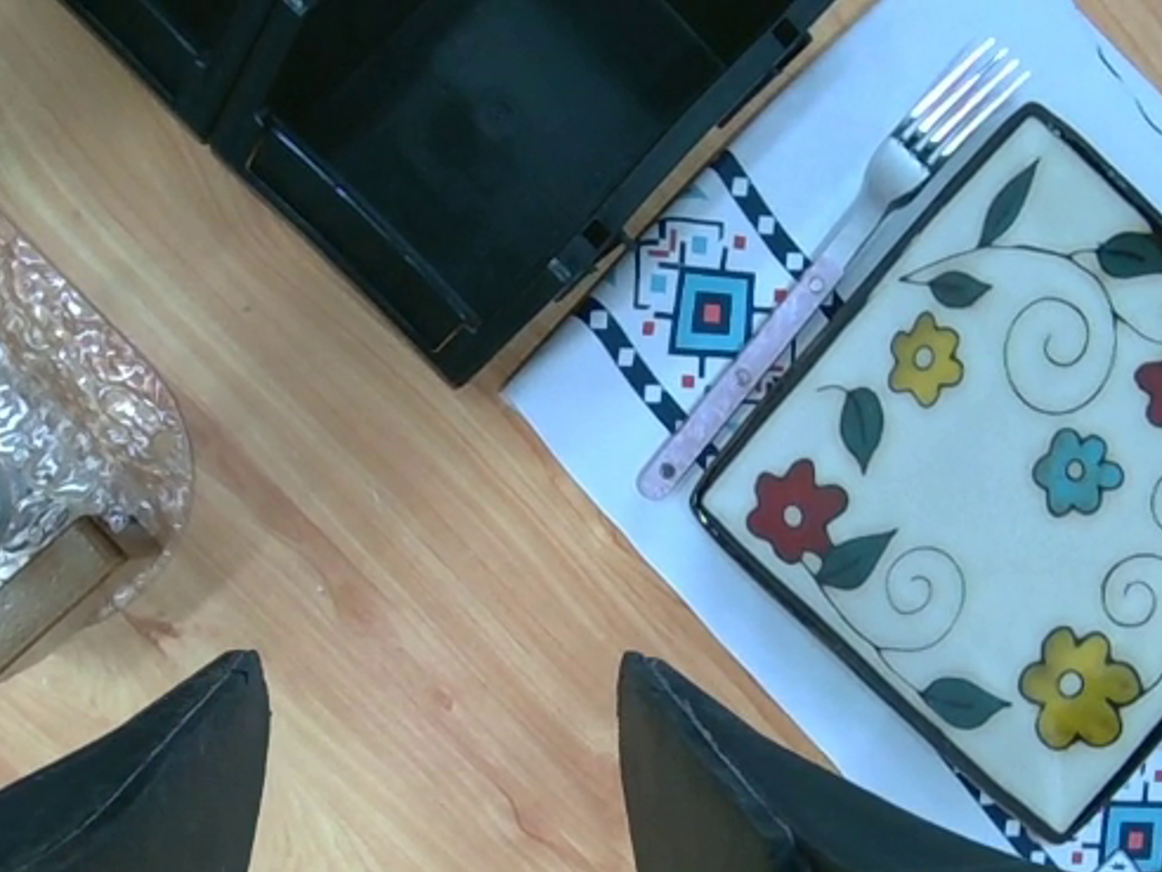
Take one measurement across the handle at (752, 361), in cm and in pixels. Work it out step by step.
Actual size ≈ 12.2 cm
Edges: (646, 494), (841, 251)
Apparent size = √((841 − 646)² + (494 − 251)²) = 312 px
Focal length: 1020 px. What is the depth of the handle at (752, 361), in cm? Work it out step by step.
Distance from the camera = focal length × actual size ÷ apparent size = 1020 × 12.2 ÷ 312 = 39.9 cm
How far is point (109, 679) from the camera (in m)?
0.376
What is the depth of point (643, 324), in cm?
38.7
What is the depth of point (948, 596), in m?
0.400
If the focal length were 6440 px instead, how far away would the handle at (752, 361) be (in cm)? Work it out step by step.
Distance from the camera = focal length × actual size ÷ apparent size = 6440 × 12.2 ÷ 312 = 251.8 cm
